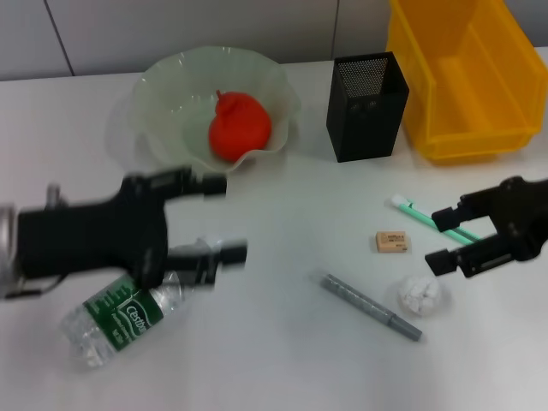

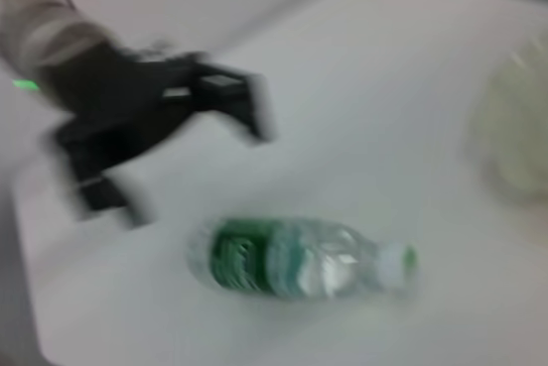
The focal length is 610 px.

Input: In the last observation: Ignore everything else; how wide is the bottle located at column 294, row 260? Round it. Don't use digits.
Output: Six centimetres.
